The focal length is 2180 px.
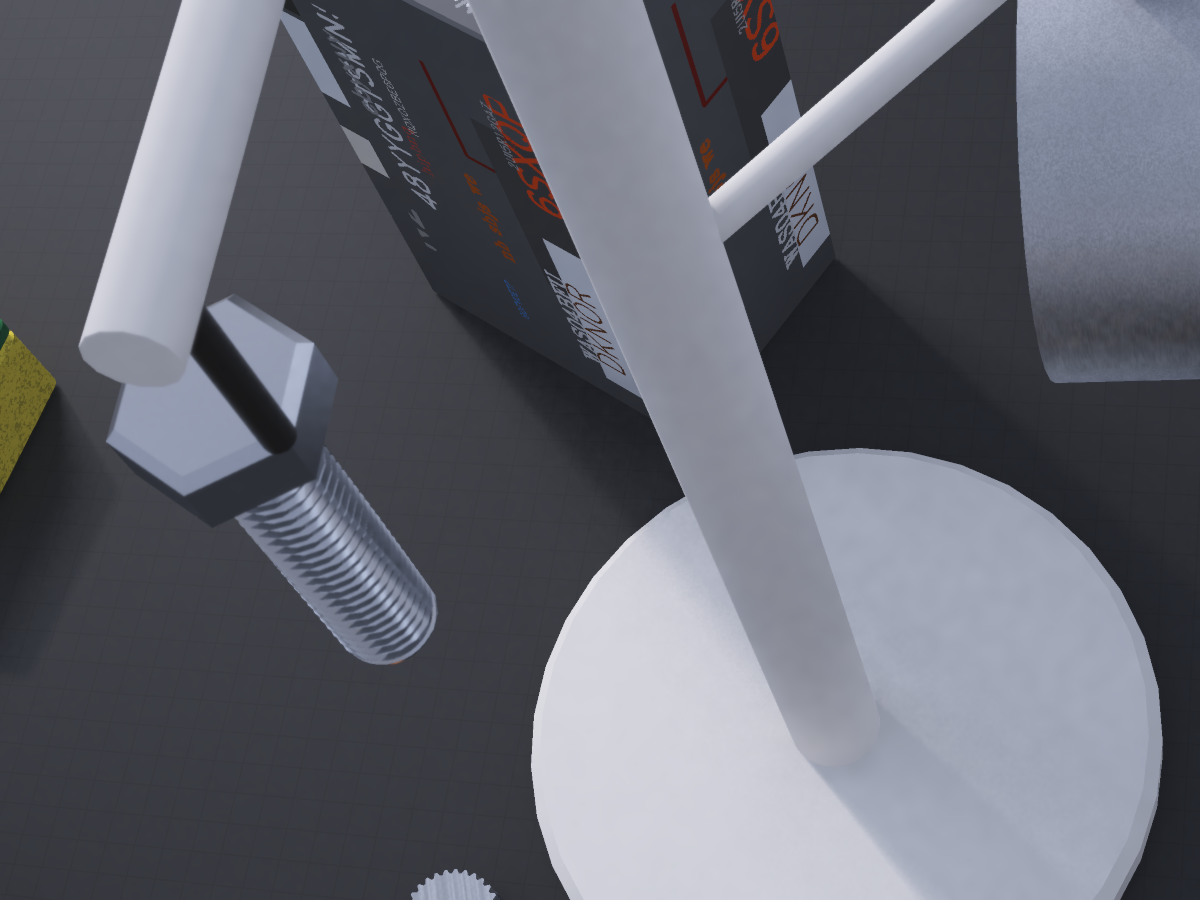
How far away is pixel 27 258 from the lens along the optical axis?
25.89 inches

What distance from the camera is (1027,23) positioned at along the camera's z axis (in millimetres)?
353

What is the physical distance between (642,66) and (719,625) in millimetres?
263

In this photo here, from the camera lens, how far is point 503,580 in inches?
22.40

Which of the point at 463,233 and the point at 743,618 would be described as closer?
the point at 743,618

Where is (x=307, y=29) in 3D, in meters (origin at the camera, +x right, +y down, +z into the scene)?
(-0.068, -0.098, 0.505)

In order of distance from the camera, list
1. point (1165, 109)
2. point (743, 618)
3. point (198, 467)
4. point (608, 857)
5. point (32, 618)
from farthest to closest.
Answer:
point (32, 618) → point (608, 857) → point (743, 618) → point (1165, 109) → point (198, 467)

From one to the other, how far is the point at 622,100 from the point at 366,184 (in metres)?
0.36

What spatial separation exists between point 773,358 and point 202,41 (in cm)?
40.8

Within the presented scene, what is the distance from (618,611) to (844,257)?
122 mm

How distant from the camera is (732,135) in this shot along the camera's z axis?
513 mm

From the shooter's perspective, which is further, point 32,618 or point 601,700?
point 32,618

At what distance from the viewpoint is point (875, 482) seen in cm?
54.2

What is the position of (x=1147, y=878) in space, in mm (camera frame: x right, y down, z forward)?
(125, 97, 495)

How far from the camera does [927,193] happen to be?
594mm

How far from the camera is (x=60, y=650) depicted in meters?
0.59

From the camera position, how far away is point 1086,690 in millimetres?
504
